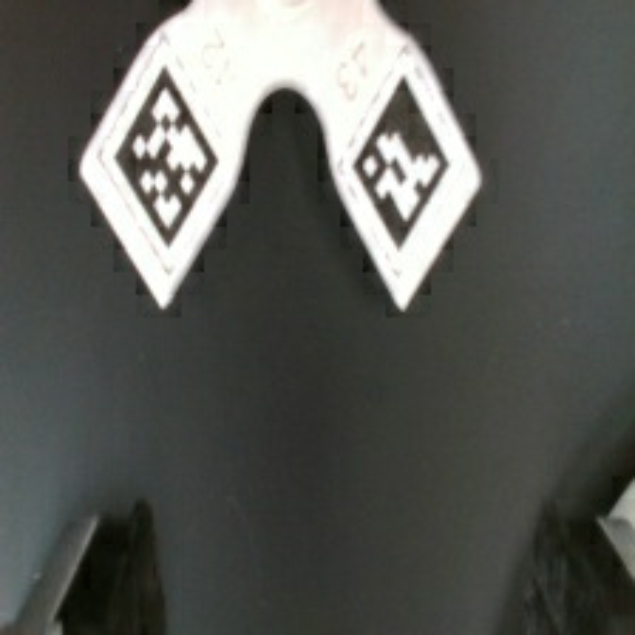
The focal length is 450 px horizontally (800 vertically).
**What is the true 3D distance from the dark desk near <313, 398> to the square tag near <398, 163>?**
roughly 5 cm

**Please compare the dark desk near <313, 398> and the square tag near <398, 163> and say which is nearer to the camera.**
the square tag

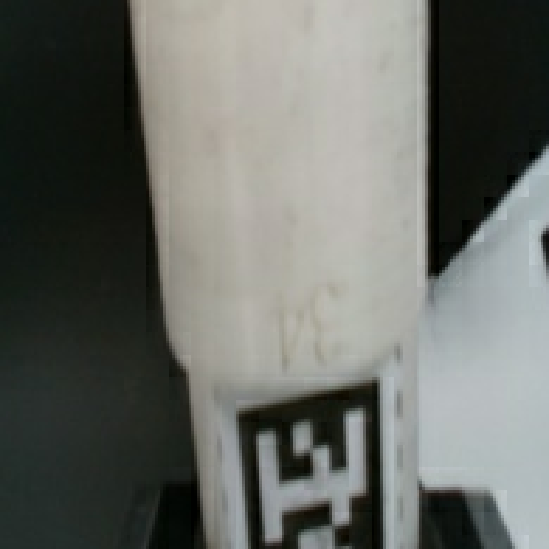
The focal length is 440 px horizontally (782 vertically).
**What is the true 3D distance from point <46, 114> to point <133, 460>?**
roughly 5 cm

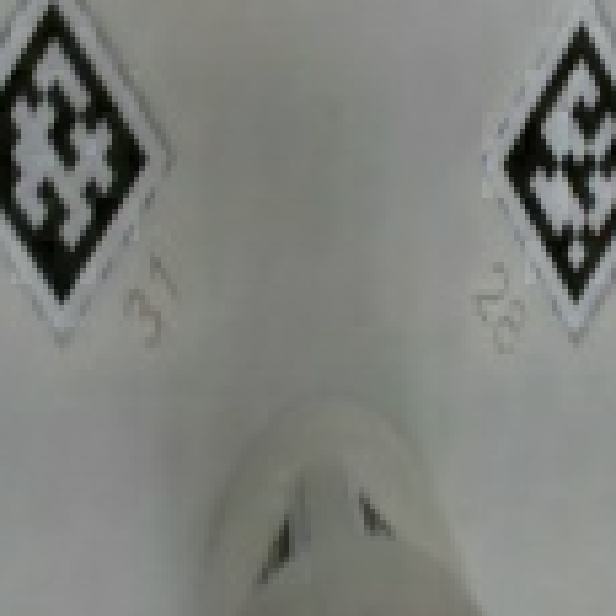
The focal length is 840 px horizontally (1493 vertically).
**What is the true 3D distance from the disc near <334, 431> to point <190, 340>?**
roughly 3 cm

